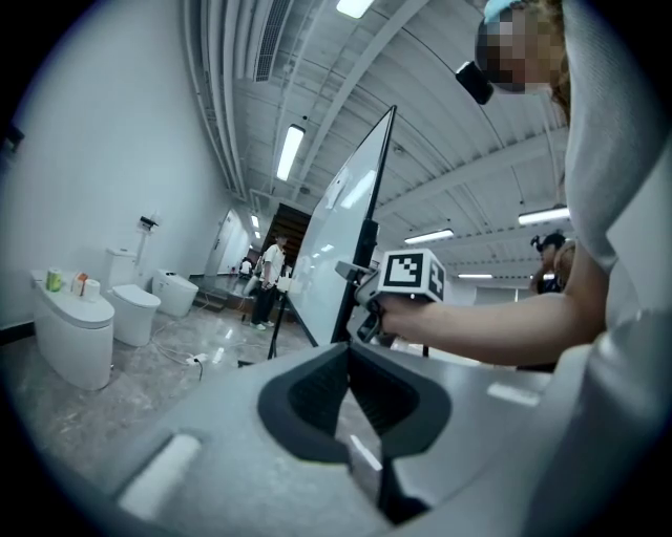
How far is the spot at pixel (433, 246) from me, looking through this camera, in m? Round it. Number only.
3.73
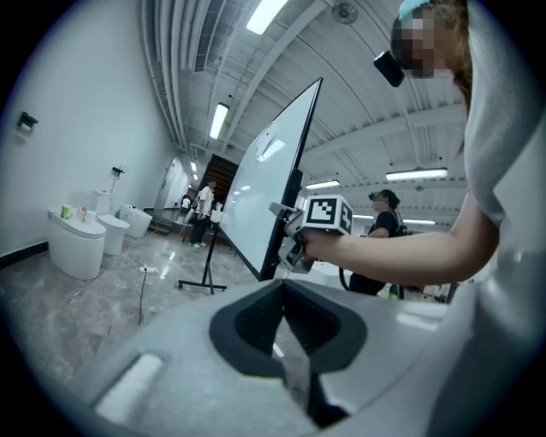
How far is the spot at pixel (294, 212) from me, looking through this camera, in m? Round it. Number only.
0.26
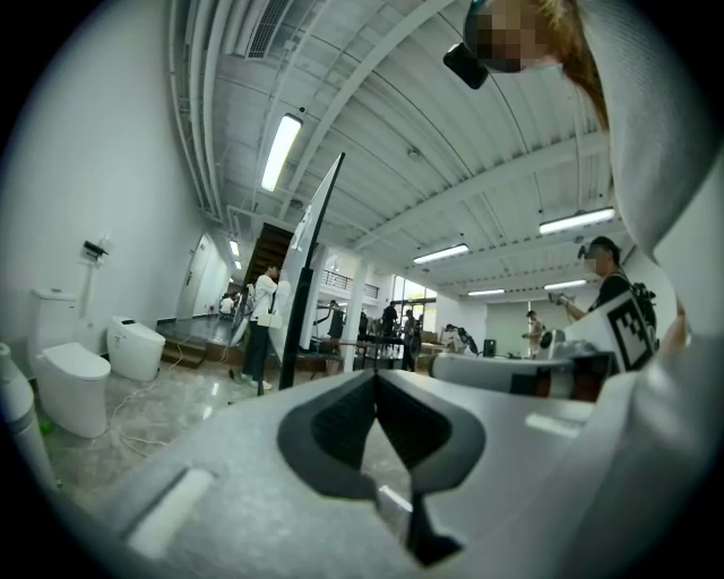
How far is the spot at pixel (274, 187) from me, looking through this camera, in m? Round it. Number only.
1.82
